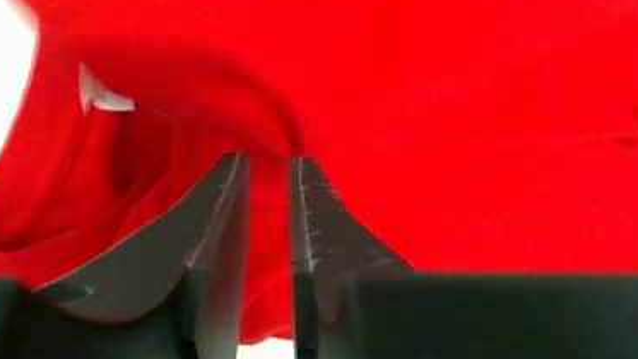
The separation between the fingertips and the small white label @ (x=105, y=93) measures 96 millimetres.
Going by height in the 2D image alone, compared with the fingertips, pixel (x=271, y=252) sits lower.
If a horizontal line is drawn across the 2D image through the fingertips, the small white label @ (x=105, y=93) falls above it.
